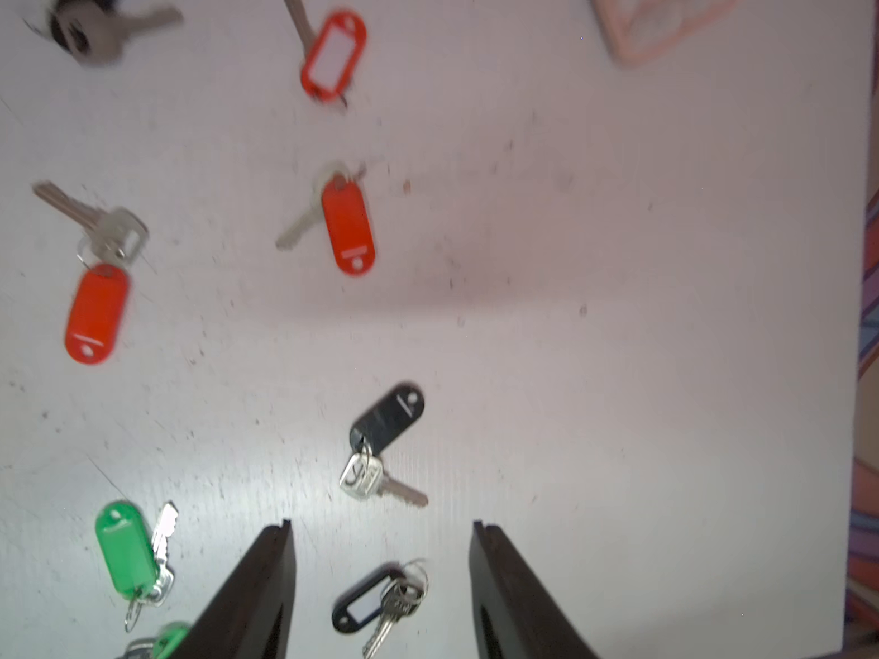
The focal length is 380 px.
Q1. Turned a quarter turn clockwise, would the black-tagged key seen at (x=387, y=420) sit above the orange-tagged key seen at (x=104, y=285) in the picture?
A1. no

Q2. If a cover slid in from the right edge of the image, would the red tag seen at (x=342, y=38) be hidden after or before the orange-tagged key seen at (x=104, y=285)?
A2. before

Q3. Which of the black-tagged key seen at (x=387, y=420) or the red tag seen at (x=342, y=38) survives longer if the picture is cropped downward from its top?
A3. the black-tagged key

